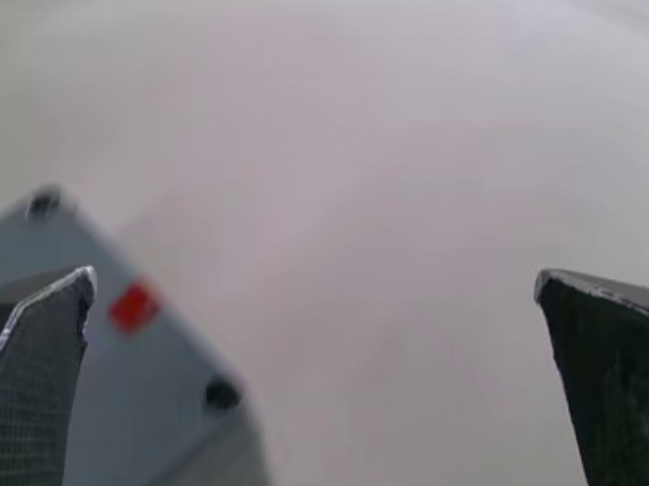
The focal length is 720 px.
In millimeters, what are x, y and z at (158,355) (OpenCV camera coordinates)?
(-31, 21, 132)

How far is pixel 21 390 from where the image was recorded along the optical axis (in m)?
0.073

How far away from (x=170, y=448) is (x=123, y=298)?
1.31 inches

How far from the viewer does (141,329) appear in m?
0.136

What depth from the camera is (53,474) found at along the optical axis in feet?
0.269

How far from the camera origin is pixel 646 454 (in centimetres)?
7.6

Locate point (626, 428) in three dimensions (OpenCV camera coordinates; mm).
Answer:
(33, 20, 80)

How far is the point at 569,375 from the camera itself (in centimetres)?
9.5

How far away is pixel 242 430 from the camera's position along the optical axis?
0.132 metres

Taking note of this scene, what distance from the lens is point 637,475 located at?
7.7 centimetres

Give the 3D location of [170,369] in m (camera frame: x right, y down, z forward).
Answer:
(-0.029, 0.024, 0.131)

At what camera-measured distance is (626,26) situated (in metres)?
0.259

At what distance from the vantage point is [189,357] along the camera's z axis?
132mm
